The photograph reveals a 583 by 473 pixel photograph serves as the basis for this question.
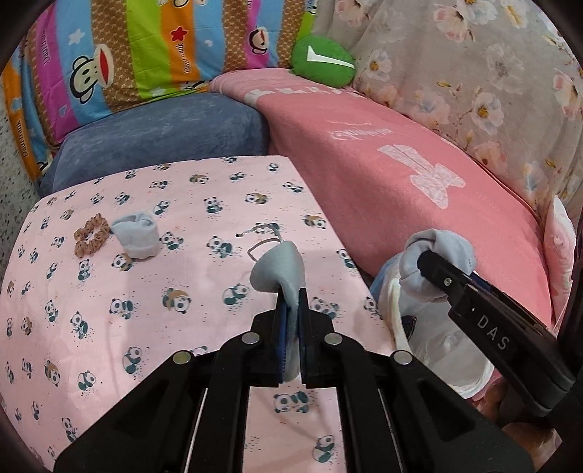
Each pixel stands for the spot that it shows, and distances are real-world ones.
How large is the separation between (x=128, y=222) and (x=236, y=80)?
83.3cm

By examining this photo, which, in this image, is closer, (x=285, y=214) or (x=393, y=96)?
(x=285, y=214)

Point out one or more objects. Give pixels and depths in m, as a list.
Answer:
- grey sock [279, 271]: 0.118 m

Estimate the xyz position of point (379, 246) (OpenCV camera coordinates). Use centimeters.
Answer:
(19.7, 2.4, 48.0)

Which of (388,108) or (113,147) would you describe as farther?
(388,108)

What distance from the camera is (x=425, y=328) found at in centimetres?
40.8

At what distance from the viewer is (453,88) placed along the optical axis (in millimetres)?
608

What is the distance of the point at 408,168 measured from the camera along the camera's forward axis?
449 millimetres

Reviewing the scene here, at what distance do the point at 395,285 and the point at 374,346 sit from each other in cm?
8.7

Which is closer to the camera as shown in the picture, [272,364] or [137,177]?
[272,364]

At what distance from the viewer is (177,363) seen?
0.189 feet

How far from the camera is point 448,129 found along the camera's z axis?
749 mm

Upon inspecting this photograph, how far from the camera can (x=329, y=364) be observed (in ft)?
0.217

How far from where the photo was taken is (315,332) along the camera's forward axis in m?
0.079

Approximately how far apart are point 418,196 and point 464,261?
0.313m

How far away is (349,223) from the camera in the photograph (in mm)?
536

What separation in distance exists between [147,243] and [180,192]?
135 millimetres

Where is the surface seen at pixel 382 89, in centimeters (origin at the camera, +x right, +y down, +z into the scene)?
(46.1, -75.3, 90.0)
